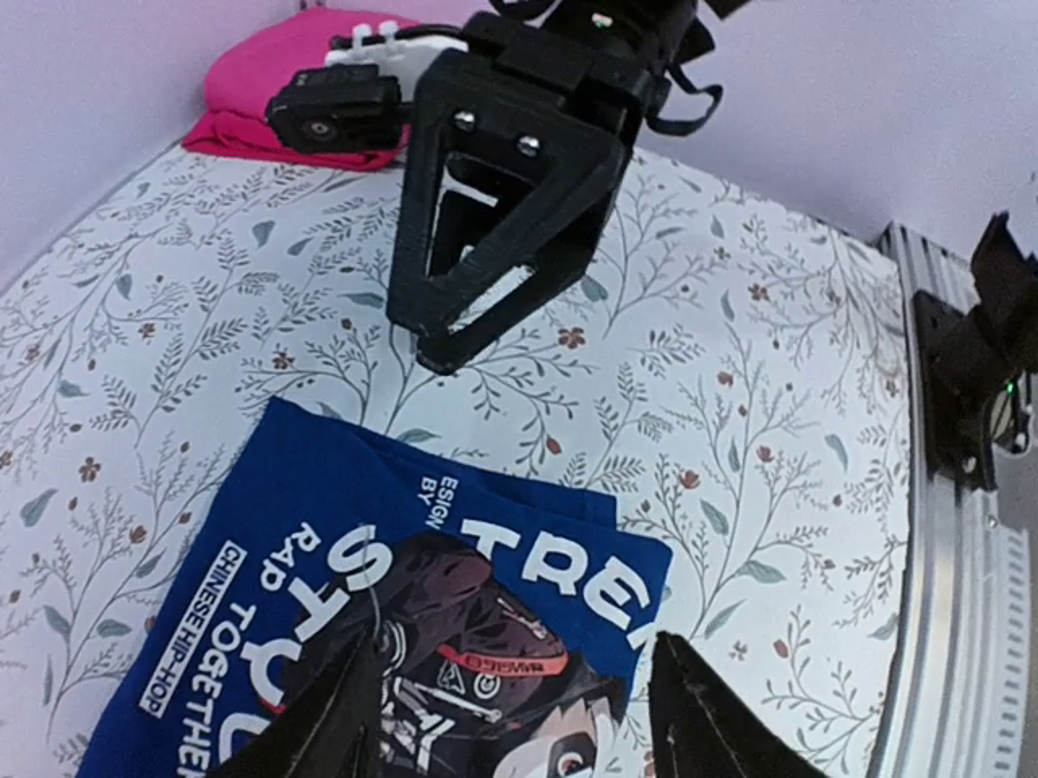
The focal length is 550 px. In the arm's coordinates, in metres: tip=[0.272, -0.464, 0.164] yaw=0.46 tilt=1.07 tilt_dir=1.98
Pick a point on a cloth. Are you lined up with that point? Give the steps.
Cloth: at (516, 603)
Where the gripper would land if lowered straight down: (484, 695)
Offset right in the image: about 0.013 m
Offset up in the image: about 0.040 m
Image right, in the arm's axes = (cos(yaw), sin(yaw)) = (cos(0.46), sin(0.46)) = (0.896, 0.444)
Image up, in the arm's axes = (-sin(yaw), cos(yaw)) = (-0.444, 0.896)
Move = offset right * image right + offset up * image up = 0.013 * (0.896, 0.444) + 0.040 * (-0.444, 0.896) = (-0.006, 0.042) m
New position = tip + move = (0.272, -0.464) + (-0.006, 0.042) = (0.266, -0.422) m
Distance to move = sqrt((-0.006)^2 + 0.042^2) = 0.042 m
Lined up (within 0.02 m)? 0.042 >= 0.02, so no
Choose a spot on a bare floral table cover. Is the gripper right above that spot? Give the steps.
Bare floral table cover: at (716, 381)
Where the gripper would land if lowered straight down: (484, 695)
Offset right in the image: about 0.144 m
Offset up in the image: about 0.185 m
Image right, in the arm's axes = (cos(yaw), sin(yaw)) = (cos(0.46), sin(0.46)) = (0.896, 0.444)
Image up, in the arm's axes = (-sin(yaw), cos(yaw)) = (-0.444, 0.896)
Move = offset right * image right + offset up * image up = 0.144 * (0.896, 0.444) + 0.185 * (-0.444, 0.896) = (0.047, 0.230) m
New position = tip + move = (0.272, -0.464) + (0.047, 0.230) = (0.319, -0.234) m
Distance to move = sqrt(0.047^2 + 0.230^2) = 0.235 m
Lined up (within 0.02 m)? 0.235 >= 0.02, so no
